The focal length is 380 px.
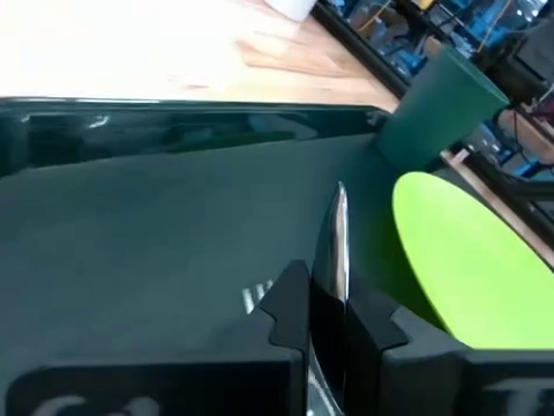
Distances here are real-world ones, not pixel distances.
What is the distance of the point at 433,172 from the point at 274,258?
10.72 inches

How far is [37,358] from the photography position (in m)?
0.11

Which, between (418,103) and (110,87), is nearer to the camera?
(110,87)

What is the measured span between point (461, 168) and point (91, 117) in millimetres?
498

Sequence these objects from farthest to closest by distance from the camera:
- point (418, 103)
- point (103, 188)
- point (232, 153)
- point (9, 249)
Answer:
1. point (418, 103)
2. point (232, 153)
3. point (103, 188)
4. point (9, 249)

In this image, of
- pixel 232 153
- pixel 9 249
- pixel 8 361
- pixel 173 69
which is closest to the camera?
pixel 8 361

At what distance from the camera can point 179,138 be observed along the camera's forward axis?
0.676ft

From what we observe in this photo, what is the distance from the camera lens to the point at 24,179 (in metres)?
0.15

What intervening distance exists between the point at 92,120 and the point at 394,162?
0.954 feet

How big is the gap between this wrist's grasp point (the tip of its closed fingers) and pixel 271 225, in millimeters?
103

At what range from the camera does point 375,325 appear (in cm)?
6.6

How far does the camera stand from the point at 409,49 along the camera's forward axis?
3.84 metres

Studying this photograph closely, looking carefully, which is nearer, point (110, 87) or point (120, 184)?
point (120, 184)

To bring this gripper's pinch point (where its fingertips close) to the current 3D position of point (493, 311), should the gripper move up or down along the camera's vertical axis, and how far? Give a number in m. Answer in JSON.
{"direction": "down", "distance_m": 0.059}

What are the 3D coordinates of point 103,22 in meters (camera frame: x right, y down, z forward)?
(-0.124, -0.132, 0.267)

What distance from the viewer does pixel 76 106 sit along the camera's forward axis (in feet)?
0.52

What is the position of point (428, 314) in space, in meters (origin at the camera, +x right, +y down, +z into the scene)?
(0.096, 0.067, 0.233)

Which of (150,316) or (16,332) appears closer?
(16,332)

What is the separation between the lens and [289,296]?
0.08 m

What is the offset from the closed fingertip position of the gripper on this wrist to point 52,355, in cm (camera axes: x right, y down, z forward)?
(-8.1, 2.5, 0.5)

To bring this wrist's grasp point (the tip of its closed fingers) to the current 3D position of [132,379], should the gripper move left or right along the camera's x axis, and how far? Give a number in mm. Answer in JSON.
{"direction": "left", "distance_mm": 26}

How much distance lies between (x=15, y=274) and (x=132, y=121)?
0.285 ft

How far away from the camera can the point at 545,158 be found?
151.2cm

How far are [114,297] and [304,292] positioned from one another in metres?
0.09

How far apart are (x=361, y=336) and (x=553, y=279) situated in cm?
38.7

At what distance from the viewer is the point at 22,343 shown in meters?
0.11

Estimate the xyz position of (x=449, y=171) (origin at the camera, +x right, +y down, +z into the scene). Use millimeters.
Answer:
(197, -41, 423)
